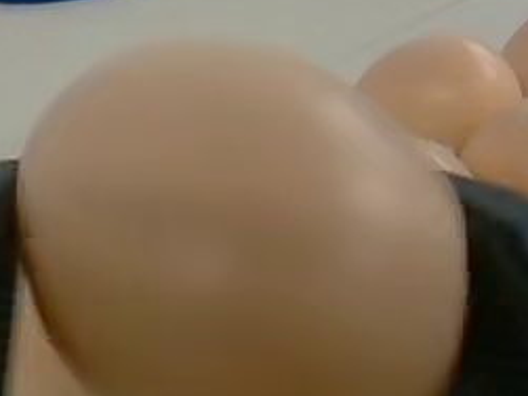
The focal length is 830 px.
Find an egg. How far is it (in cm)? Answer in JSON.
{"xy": [247, 268], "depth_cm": 7.5}
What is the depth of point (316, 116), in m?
0.08
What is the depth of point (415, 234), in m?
0.08
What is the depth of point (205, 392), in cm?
7.8
